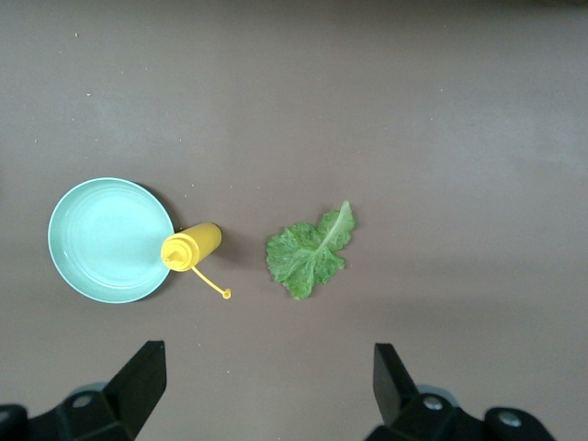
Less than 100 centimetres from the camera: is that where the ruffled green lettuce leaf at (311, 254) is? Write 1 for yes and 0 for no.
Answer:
1
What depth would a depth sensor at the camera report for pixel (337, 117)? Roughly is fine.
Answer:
55 centimetres
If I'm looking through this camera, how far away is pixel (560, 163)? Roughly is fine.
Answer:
56 centimetres
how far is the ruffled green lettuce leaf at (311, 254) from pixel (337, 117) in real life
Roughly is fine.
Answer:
22 centimetres
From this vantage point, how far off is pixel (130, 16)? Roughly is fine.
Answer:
53 centimetres
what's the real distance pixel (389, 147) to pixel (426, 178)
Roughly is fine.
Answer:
8 centimetres
